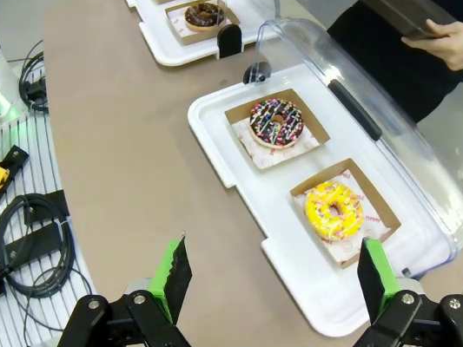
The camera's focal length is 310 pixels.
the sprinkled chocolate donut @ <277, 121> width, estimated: 90 mm
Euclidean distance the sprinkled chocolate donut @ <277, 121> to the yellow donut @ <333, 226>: 204 mm
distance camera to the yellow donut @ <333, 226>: 441 mm
